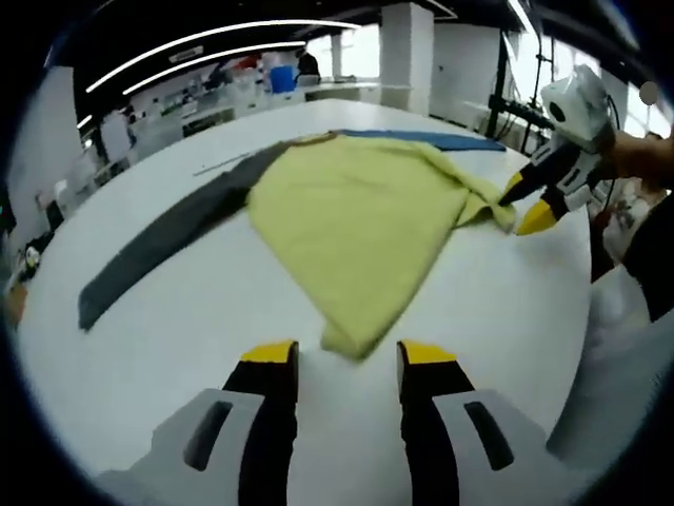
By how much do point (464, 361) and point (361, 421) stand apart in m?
0.073

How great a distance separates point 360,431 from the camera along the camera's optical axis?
0.294 ft

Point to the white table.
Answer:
(147,358)

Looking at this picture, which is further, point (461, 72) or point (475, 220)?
point (461, 72)

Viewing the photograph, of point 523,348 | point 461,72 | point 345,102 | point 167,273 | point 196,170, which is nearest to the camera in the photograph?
point 523,348

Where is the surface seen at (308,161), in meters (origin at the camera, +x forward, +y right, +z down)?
(0.323, -0.059, -0.132)

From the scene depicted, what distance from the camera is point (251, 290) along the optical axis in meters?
0.159

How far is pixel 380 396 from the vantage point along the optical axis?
104 millimetres

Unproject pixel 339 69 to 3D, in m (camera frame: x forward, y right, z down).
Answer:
(4.354, -0.170, -4.547)

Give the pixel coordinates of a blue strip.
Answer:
[427,138]

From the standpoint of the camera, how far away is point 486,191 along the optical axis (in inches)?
9.25

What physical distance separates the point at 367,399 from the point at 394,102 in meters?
4.470

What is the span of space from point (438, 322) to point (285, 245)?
138 mm

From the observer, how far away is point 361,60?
3.957m

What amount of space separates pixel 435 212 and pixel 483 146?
383mm

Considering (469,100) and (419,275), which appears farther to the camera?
(469,100)

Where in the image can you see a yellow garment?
[358,206]

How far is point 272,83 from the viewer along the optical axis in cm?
196.8

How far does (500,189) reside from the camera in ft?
0.903

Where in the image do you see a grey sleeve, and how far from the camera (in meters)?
(157, 245), 0.194 meters

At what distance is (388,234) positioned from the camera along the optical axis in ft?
0.656
